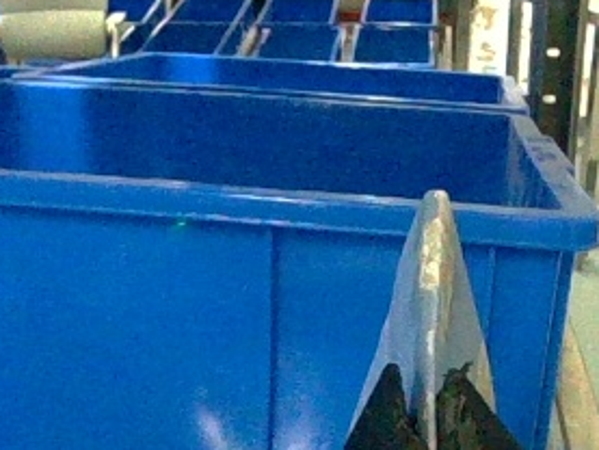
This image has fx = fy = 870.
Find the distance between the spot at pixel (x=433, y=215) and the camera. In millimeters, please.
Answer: about 122 mm
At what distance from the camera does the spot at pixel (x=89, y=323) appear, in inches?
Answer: about 16.5 in
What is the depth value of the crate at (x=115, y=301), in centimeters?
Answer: about 41.4 cm
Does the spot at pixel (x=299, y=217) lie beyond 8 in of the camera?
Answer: yes
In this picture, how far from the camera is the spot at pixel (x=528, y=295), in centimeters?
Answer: about 38.2 cm
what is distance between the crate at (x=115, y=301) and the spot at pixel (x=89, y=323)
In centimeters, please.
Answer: about 1.8 cm
